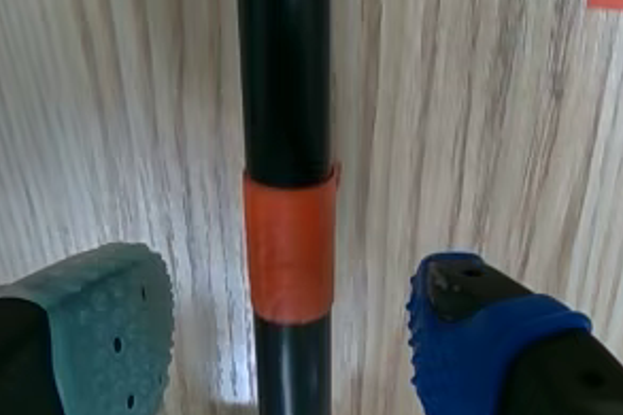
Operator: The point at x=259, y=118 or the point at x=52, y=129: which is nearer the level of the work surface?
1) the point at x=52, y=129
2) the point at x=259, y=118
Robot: 1) the point at x=52, y=129
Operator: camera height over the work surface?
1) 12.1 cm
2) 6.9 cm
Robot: 1) 12.1 cm
